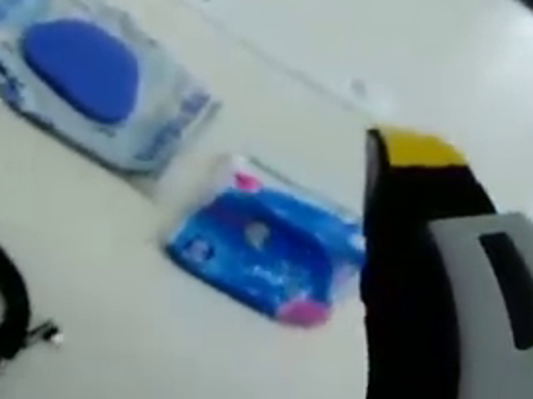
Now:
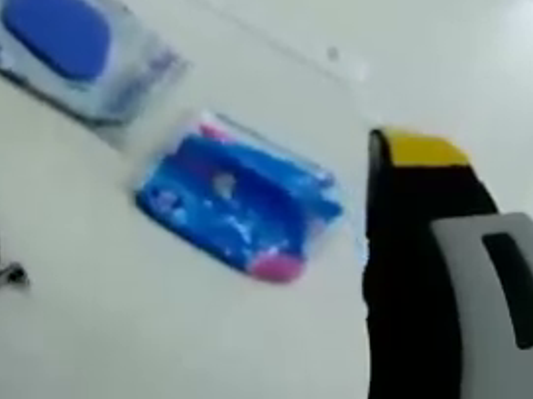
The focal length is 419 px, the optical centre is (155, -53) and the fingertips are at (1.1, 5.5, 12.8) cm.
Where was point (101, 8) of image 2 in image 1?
[127, 42]
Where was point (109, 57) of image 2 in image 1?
[137, 98]
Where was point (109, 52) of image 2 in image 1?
[137, 92]
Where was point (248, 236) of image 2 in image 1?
[278, 284]
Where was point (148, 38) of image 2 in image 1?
[177, 75]
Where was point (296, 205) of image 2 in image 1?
[323, 251]
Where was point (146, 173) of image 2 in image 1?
[178, 224]
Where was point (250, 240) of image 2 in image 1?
[279, 287]
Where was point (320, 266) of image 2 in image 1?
[345, 310]
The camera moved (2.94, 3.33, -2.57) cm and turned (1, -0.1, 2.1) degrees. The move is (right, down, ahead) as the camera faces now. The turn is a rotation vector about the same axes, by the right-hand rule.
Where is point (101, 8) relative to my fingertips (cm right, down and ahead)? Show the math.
In image 1: (127, 42)
Lens distortion: small
With the camera's turn undone = (127, 42) rotated by (-1, 0.1, -2.1) degrees = (131, 51)
Parallax in y = 51 - 8 = 43 px
Pixels from centre = 51 - (-53) = 104 px
Depth = (focal length · move down - pixels from centre · move ahead) / parallax = (419 · 3.33 - 104 · (-2.57)) / 43 = (1395.27 - (-267.28)) / 43 = 1662.55 / 43 = 38.7 cm
Right of the camera = (x - centre x) · depth / focal length = (101 - 155) · 38.7 / 419 = -5.0 cm
Down from the camera = (y - centre y) · depth / focal length = (8 - (-53)) · 38.7 / 419 = 5.6 cm
From the fingertips = (right, down, depth) - fingertips = (-5.0, 5.6, 38.7) - (1.1, 5.5, 12.8) = (-6.1, 0.1, 25.9) cm
Would closing now pinch that exact spot? no
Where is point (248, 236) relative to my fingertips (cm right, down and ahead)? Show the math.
In image 1: (278, 284)
Lens distortion: too large to triangulate
Estimated depth ≈ 23.0 cm
Right of the camera ≈ 6.3 cm
Down from the camera ≈ 19.7 cm
From the fingertips = (right, down, depth) - fingertips = (6.3, 19.7, 23.0) - (1.1, 5.5, 12.8) = (5.2, 14.2, 10.2) cm
Would closing now pinch that exact spot? no
